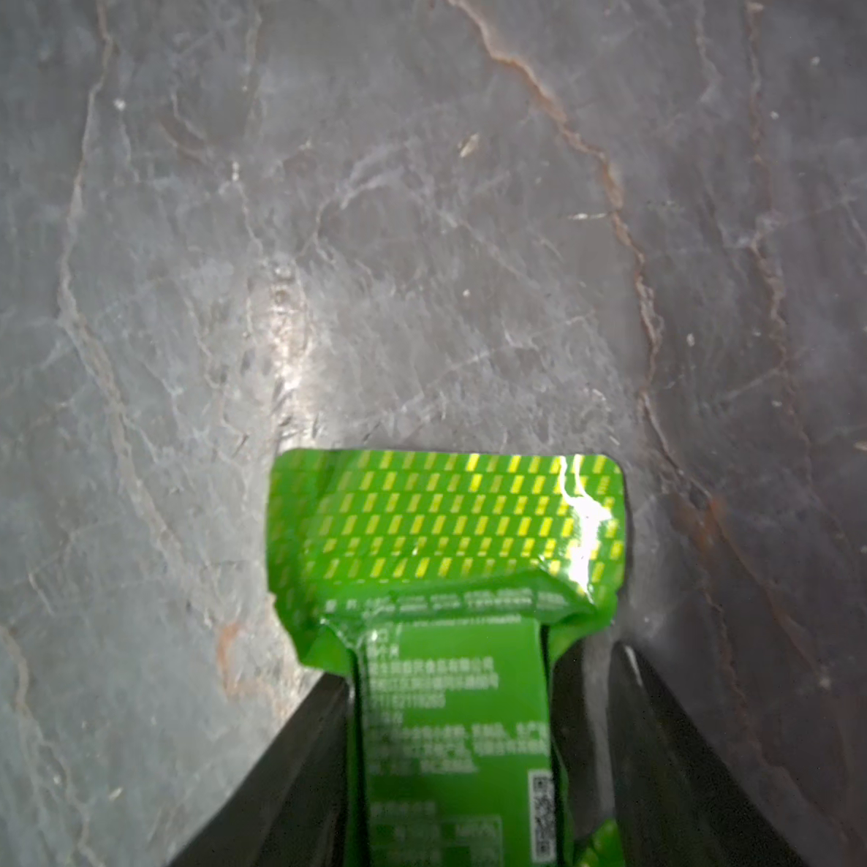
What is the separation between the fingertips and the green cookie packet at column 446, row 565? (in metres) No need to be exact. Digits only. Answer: 0.03
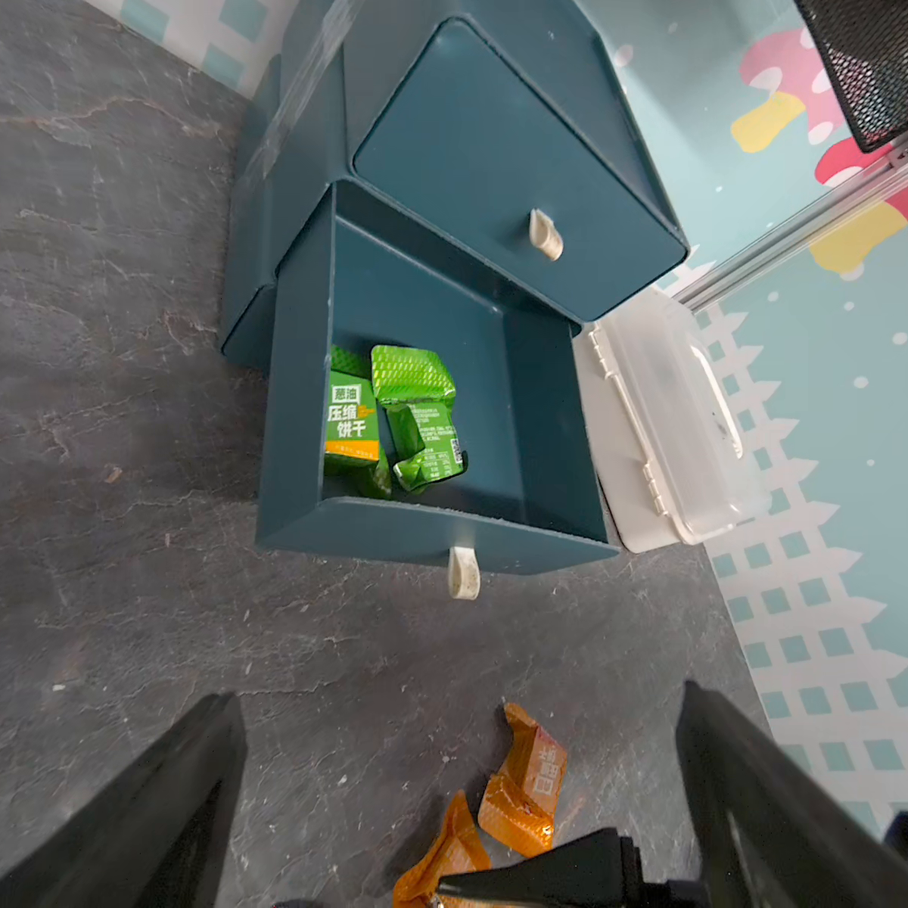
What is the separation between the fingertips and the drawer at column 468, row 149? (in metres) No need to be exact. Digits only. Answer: 0.21
